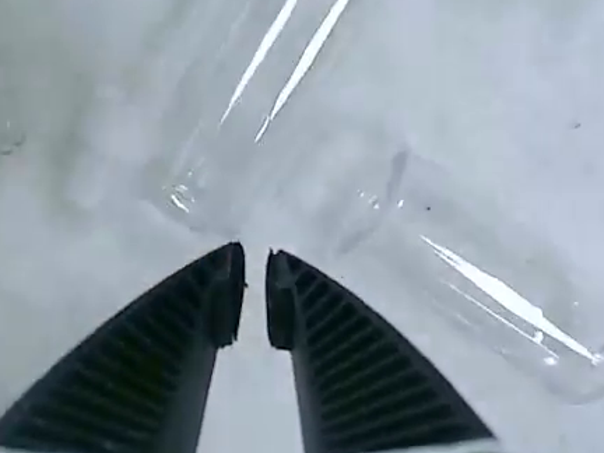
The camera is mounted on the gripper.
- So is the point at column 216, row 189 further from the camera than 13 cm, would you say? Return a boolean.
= true
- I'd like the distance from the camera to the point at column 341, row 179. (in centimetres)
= 21.2
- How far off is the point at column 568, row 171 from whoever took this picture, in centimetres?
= 21.1
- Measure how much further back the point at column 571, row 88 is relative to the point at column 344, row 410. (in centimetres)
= 11.0
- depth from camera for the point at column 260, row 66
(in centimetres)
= 20.1
